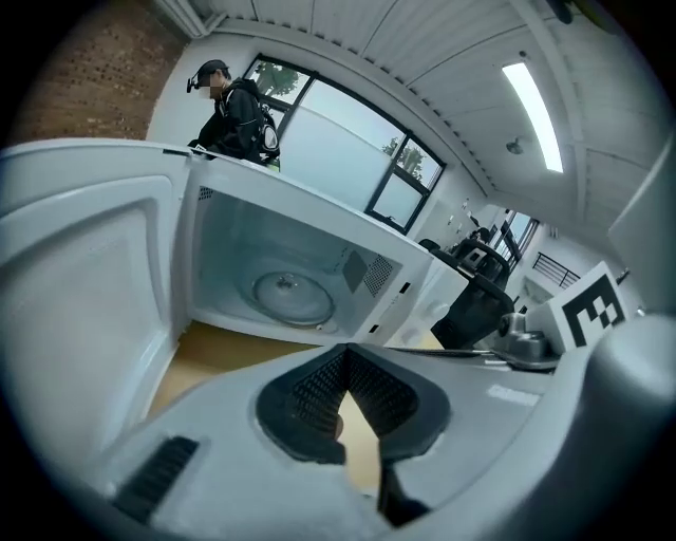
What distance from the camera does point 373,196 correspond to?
2.169 m

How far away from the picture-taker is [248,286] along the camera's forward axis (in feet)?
0.957

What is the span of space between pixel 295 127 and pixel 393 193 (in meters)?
1.651

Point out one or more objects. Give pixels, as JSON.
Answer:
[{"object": "person", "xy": [227, 105]}, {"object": "clear glass turntable plate", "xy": [287, 297]}]

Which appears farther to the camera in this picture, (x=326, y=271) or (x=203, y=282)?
(x=326, y=271)

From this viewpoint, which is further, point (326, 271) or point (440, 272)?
point (326, 271)

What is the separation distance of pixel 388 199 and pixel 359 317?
2.413 meters

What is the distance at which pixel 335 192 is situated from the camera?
6.640 feet

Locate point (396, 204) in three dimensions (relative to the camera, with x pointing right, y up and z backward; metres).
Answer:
(0.908, 1.037, -2.348)

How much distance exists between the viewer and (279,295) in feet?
1.044

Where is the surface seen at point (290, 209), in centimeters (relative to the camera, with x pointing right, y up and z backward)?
(-5.1, 6.3, -15.8)

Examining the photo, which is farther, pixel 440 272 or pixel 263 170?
pixel 440 272

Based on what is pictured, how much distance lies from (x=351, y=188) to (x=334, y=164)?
1.302 feet

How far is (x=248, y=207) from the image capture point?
37.0cm

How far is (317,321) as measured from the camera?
0.292 metres

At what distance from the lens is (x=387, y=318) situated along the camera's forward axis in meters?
0.292

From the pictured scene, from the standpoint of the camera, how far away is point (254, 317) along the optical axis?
23.6cm

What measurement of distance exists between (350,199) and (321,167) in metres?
0.575
